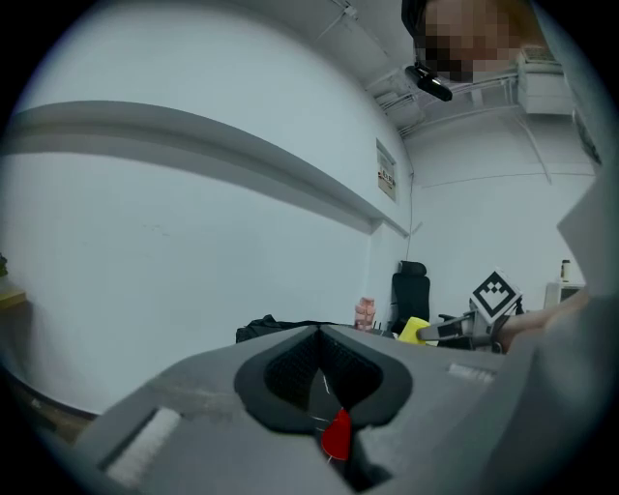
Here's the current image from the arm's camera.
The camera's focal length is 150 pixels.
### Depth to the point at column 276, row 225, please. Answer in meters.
Roughly 0.700 m from the viewpoint.

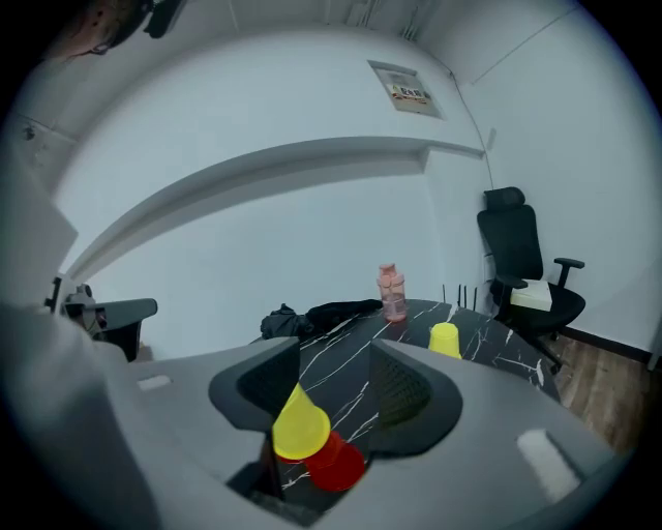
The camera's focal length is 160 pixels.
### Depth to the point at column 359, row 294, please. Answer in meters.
Roughly 0.830 m from the viewpoint.

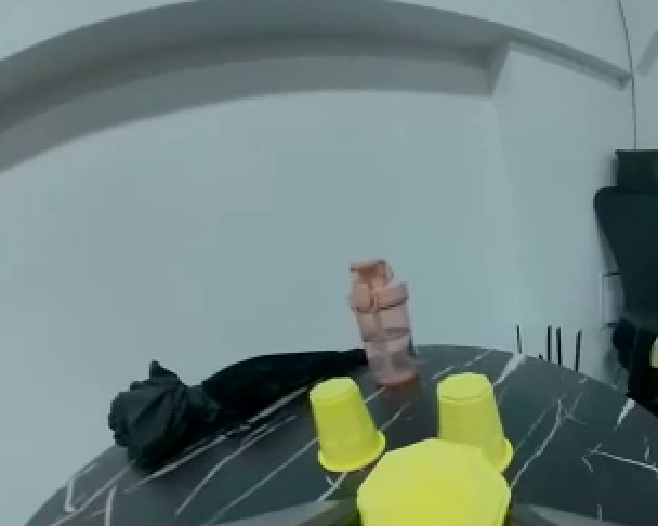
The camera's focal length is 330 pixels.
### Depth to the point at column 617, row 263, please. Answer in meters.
Roughly 0.818 m from the viewpoint.

